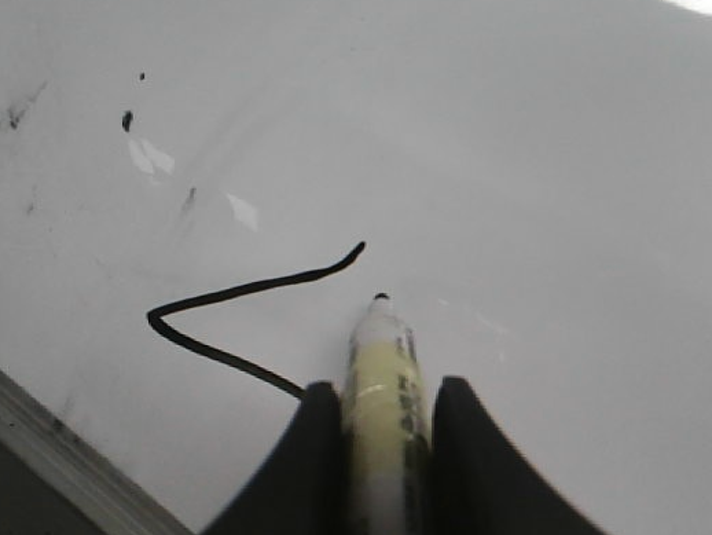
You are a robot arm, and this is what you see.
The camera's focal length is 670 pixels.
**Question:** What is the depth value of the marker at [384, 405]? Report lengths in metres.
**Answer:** 0.107 m

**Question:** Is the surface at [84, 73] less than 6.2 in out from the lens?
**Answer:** Nope

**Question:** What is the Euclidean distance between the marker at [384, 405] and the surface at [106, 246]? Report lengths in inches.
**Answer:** 6.5 in

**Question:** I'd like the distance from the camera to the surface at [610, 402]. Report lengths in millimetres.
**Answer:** 183 mm

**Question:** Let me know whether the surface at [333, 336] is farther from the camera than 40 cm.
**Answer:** Nope

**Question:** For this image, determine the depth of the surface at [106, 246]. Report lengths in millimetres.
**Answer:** 241 mm

